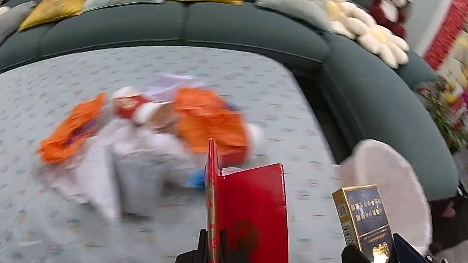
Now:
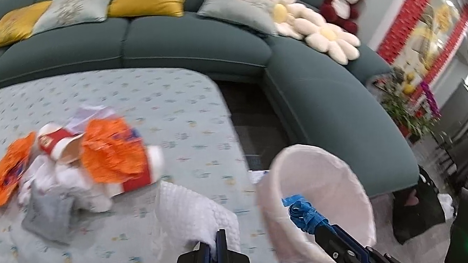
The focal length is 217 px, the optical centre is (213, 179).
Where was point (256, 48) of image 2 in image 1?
[315, 44]
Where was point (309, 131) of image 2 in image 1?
[367, 130]
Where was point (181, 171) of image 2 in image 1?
[275, 152]
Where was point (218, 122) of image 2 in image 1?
[301, 109]
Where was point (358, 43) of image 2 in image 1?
[407, 47]
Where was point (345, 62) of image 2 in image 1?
[395, 66]
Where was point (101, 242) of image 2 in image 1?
[192, 219]
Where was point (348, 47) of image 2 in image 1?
[398, 51]
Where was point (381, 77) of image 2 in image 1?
[427, 84]
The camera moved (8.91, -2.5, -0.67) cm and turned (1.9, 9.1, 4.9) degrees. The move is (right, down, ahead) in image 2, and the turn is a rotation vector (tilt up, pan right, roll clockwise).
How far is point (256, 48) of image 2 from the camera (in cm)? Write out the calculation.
Match in image 1: (315, 44)
Lens distortion: too large to triangulate
Depth ≈ 90.5 cm
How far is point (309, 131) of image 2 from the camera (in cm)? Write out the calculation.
Match in image 1: (367, 130)
Lens distortion: too large to triangulate
Depth ≈ 71.5 cm
